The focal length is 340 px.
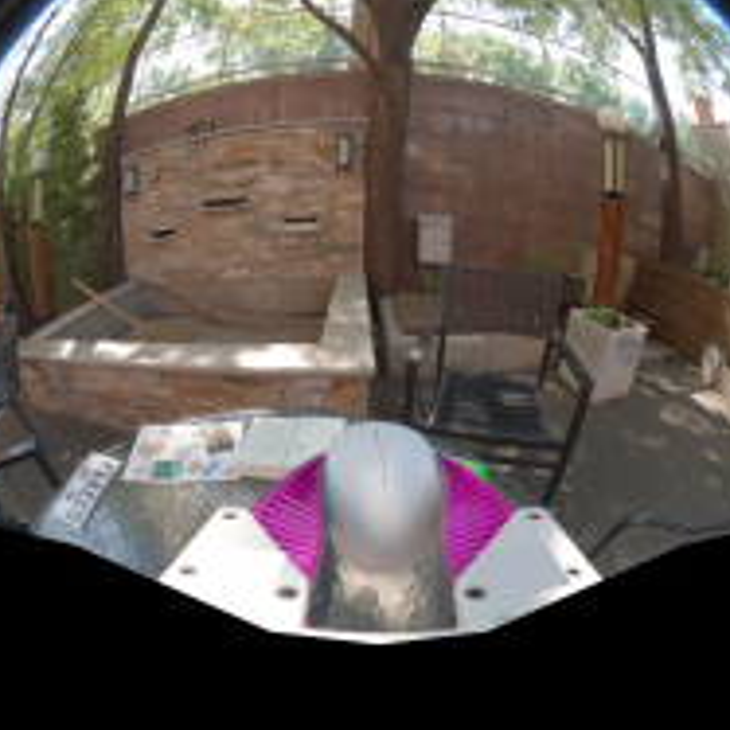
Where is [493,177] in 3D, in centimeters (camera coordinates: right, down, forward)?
(127.1, -183.4, 283.7)

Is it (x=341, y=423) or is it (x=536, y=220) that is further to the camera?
(x=536, y=220)

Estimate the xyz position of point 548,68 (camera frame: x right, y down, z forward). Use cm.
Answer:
(200.1, -320.3, 217.9)

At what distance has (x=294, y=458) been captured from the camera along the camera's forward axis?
480 millimetres

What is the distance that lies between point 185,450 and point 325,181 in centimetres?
277.7

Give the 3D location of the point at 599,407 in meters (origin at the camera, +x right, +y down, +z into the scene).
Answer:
(1.500, 0.313, 1.816)

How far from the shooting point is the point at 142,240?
280.9 cm

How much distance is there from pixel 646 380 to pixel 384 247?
2542mm

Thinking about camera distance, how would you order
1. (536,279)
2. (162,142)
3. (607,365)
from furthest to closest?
(162,142) > (607,365) > (536,279)

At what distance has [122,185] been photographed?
2.480 meters

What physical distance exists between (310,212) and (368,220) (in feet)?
1.745

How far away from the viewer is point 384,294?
300.2cm

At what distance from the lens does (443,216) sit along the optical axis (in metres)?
2.913

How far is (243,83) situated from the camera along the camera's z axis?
237.7 centimetres

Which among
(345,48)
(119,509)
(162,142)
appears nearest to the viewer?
(119,509)

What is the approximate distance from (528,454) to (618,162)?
7.101ft

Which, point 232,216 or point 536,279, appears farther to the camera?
point 232,216

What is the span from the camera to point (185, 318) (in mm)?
3104

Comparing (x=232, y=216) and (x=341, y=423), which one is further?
(x=232, y=216)

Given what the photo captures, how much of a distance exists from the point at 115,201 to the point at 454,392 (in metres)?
3.767

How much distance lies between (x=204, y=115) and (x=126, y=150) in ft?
3.581

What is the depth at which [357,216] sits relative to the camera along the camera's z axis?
2.826m

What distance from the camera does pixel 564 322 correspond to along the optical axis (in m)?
2.822
